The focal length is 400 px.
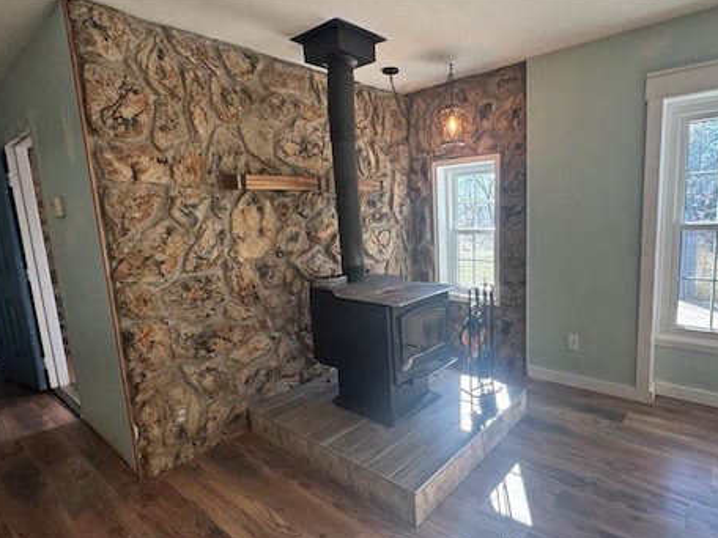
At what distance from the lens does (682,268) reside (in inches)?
99.4

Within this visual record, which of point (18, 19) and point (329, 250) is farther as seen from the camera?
point (329, 250)

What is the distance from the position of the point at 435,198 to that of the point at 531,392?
1891 mm

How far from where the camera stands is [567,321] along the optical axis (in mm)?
2909

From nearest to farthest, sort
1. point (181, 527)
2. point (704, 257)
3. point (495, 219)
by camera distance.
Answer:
point (181, 527)
point (704, 257)
point (495, 219)

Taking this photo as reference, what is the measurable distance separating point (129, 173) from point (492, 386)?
8.24 ft

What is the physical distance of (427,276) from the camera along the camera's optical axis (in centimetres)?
394

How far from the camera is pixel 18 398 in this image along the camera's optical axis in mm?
3777

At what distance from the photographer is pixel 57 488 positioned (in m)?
2.41

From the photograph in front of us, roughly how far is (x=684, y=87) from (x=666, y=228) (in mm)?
887

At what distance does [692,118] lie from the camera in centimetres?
237

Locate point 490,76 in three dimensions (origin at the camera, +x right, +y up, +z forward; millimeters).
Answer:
(1070, 1547, 3145)

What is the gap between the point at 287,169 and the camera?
297 cm

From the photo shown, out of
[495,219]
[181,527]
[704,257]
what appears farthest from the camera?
[495,219]

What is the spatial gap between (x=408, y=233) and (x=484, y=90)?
1.44 m

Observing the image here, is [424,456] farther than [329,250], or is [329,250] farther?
[329,250]

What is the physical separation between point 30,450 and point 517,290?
358 centimetres

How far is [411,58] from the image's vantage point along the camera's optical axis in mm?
2884

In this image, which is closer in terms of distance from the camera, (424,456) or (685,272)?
(424,456)

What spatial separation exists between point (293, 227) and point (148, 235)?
95cm

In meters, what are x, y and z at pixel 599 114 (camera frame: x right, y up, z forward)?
(1.65, 1.06, 2.58)

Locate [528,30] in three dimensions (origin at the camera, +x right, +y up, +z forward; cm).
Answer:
(106, 148, 240)

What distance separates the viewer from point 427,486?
1.85 m
